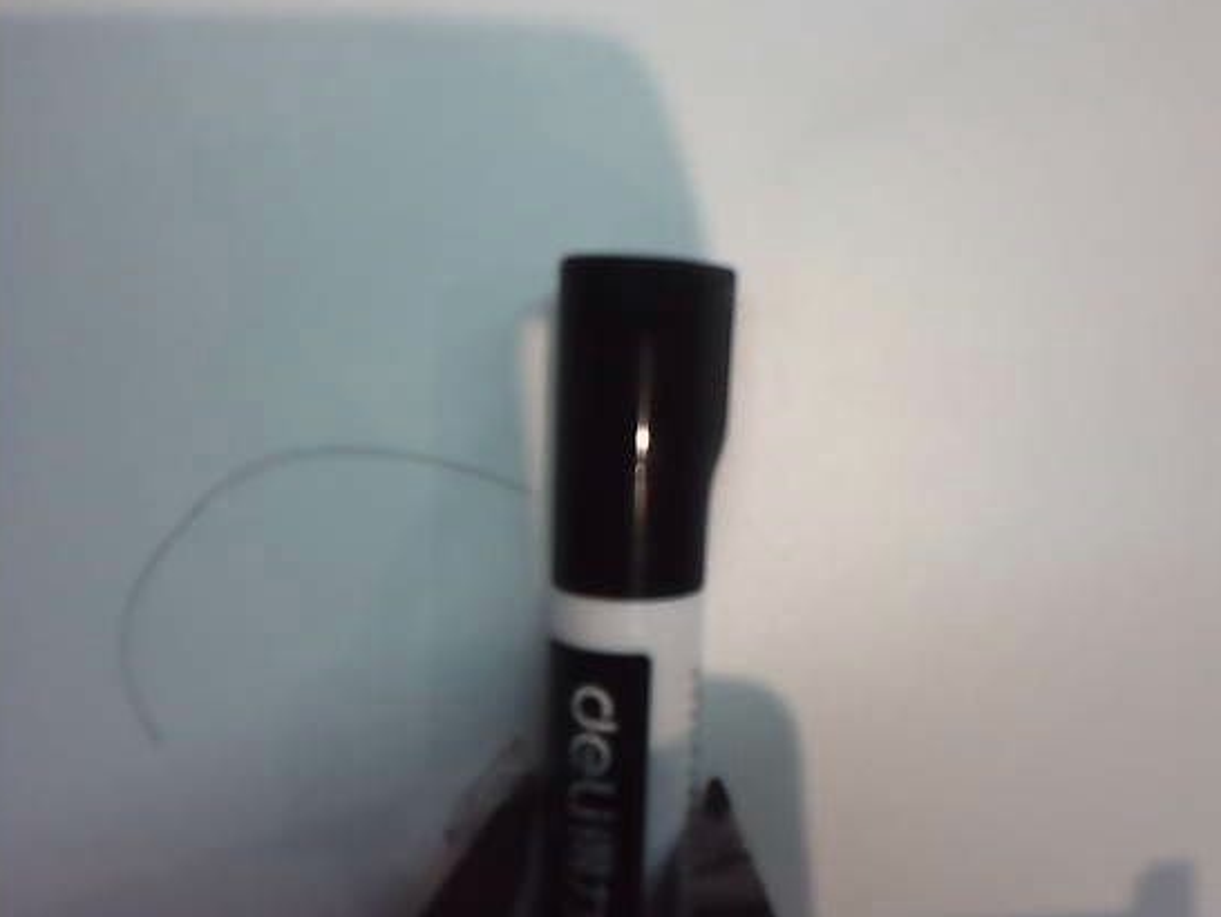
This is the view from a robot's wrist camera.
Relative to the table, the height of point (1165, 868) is 0.000 metres.
